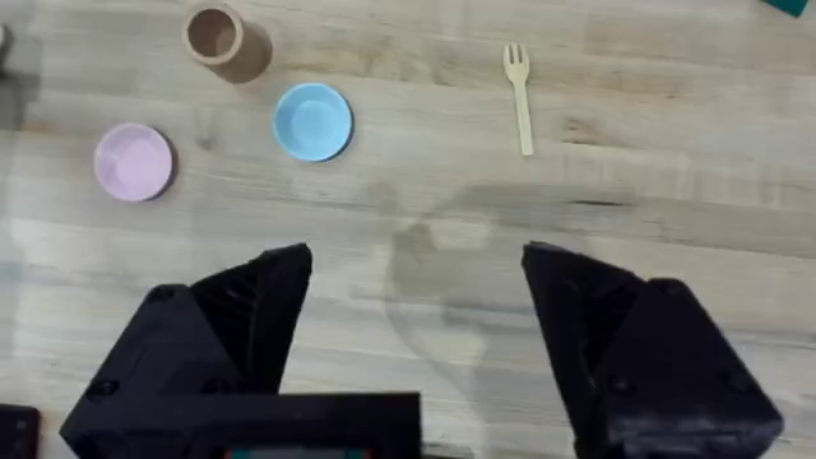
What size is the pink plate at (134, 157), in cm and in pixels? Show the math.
Real span ≈ 7.8 cm
Edges: (94, 162), (171, 162)
Span in the image = 171 - 94 = 77 px
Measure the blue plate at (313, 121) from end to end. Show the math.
Real span ≈ 8.0 cm
Edges: (273, 122), (352, 122)
Span in the image = 352 - 273 = 79 px
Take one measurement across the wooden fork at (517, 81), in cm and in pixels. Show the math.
Real span ≈ 9.4 cm
Edges: (516, 43), (519, 135)
Span in the image = sqrt((519 - 516)^2 + (135 - 43)^2) = 92 px
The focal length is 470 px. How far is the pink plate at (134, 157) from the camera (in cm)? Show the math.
Depth = focal length * real span / span in the image = 470 * 7.8 / 77 = 47.6 cm
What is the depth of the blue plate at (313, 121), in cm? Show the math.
Depth = focal length * real span / span in the image = 470 * 8.0 / 79 = 47.6 cm
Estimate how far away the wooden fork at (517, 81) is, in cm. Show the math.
Depth = focal length * real span / span in the image = 470 * 9.4 / 92 = 48.0 cm
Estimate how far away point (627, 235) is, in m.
0.48
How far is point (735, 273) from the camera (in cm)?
48.1
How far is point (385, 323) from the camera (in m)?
0.49
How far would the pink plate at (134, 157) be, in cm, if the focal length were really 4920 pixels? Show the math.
Depth = focal length * real span / span in the image = 4920 * 7.8 / 77 = 498.4 cm
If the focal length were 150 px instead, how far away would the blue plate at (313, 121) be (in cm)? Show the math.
Depth = focal length * real span / span in the image = 150 * 8.0 / 79 = 15.2 cm
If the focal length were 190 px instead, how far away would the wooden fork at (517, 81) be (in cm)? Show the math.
Depth = focal length * real span / span in the image = 190 * 9.4 / 92 = 19.4 cm
